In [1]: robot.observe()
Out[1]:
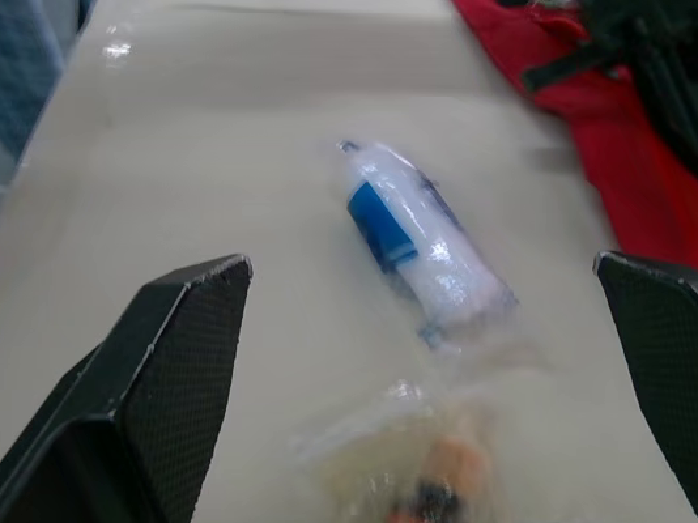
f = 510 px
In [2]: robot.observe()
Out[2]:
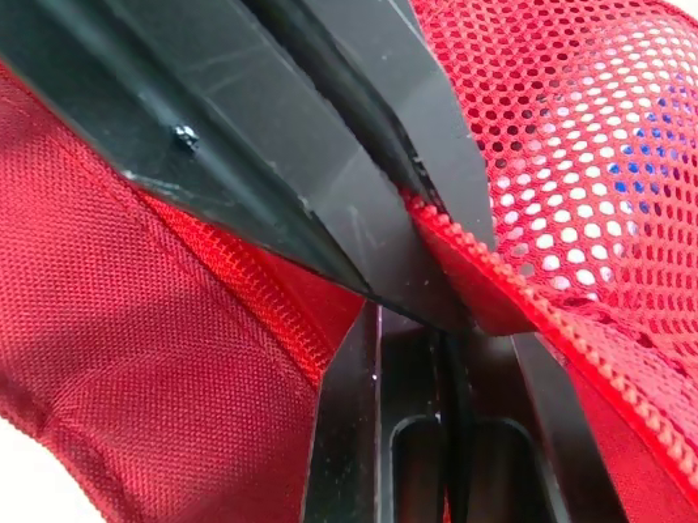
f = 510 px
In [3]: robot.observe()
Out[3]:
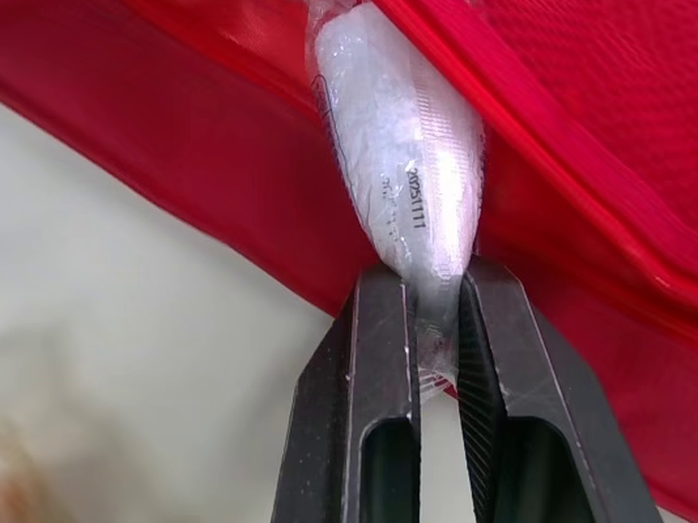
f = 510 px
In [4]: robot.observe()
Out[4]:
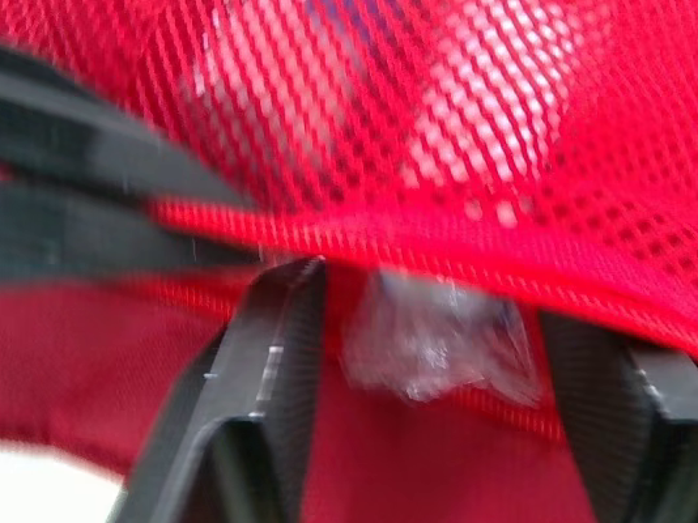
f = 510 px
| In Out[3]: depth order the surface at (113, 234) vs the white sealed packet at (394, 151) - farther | The surface at (113, 234). |
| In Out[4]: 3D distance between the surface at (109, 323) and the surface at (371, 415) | 5.9 centimetres. |
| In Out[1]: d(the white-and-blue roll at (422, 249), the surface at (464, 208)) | 4.6 centimetres. |
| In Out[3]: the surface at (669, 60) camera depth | 10.0 centimetres. |
